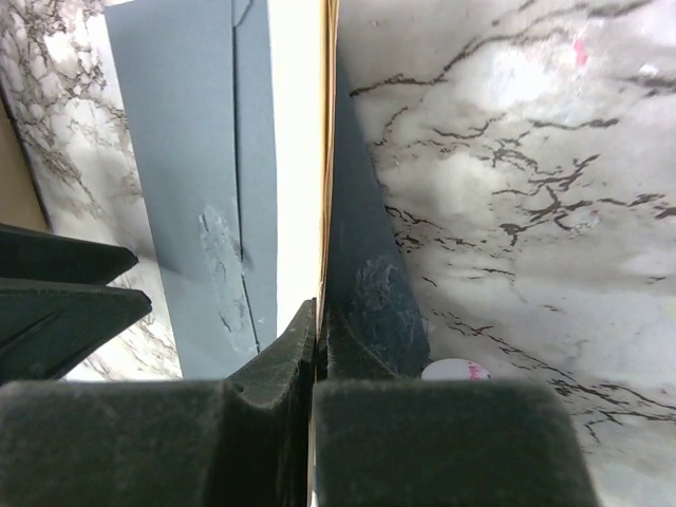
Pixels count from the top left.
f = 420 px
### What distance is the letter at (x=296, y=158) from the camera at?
13.8 centimetres.

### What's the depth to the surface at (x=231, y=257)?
18.3 centimetres.

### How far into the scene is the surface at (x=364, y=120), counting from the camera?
11.8 centimetres.

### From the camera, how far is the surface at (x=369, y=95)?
11.4 centimetres.

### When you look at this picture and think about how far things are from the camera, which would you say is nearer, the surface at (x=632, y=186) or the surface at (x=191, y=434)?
The surface at (x=191, y=434).

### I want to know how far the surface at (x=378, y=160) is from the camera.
11.9 centimetres.

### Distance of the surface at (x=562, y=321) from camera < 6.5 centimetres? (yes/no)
No.

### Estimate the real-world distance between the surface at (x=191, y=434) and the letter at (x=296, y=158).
11.6 centimetres.

